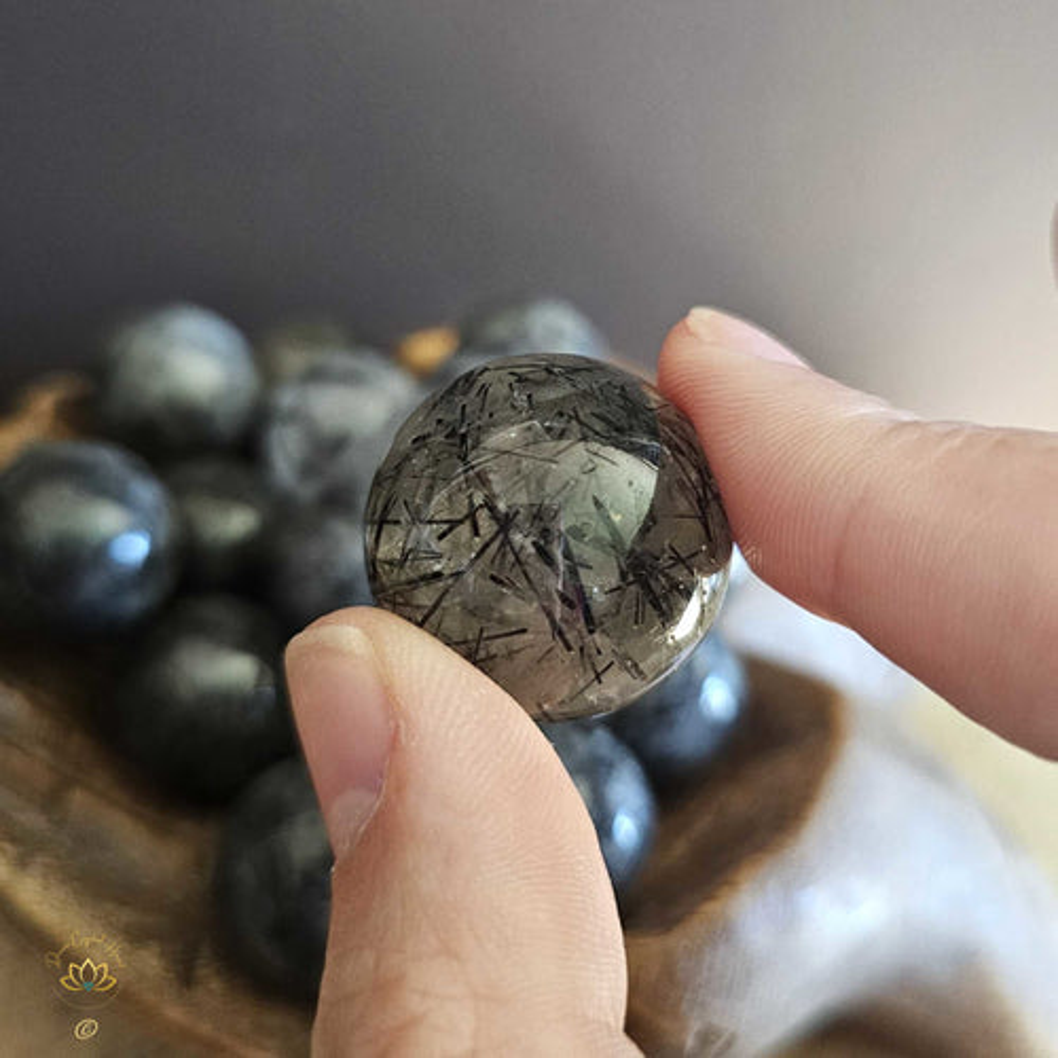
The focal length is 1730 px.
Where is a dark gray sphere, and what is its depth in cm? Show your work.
Location: (276, 881)
Opposite edges: (274, 764), (284, 995)
Span in the image = sqrt((284 - 274)**2 + (995 - 764)**2) = 231 px
Real span ~ 2.4 cm
Depth = focal length * real span / span in the image = 1730 * 2.4 / 231 = 18.0 cm
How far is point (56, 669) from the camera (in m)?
0.20
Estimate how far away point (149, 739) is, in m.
0.19
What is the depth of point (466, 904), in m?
0.14
